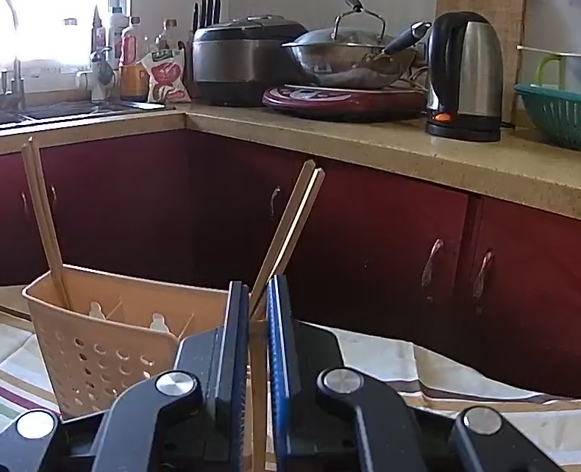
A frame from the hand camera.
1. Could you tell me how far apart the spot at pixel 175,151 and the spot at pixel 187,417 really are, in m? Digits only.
1.040
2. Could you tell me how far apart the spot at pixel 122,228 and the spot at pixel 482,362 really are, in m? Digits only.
0.813
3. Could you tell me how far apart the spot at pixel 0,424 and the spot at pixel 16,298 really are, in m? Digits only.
0.281
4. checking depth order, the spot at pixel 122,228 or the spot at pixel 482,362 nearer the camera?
spot at pixel 482,362
